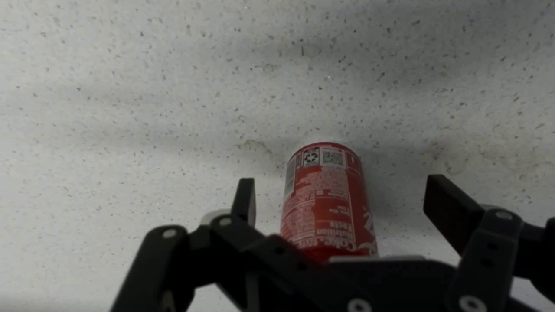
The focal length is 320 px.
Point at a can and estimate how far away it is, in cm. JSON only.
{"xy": [326, 215], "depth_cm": 17.2}
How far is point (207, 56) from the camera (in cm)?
19.9
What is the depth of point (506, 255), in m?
0.085
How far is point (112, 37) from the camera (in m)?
0.198
